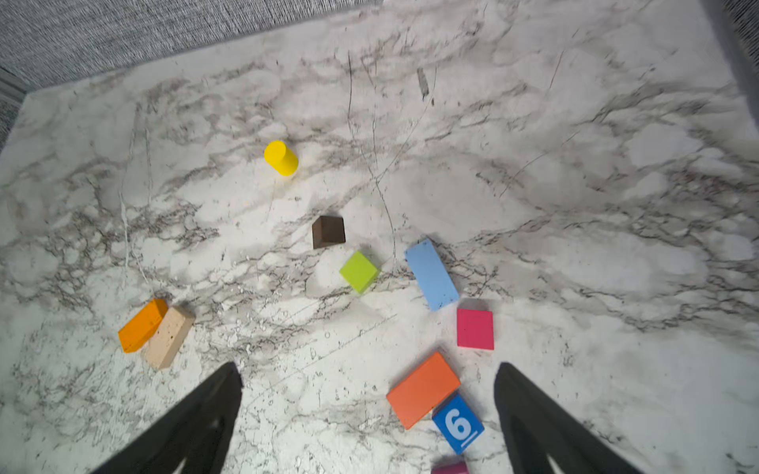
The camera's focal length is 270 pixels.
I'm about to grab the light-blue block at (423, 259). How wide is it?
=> ~0.028 m
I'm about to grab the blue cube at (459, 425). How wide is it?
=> ~0.030 m
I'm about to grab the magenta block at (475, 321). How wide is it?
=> ~0.029 m
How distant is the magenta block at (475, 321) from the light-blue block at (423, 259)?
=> ~0.069 m
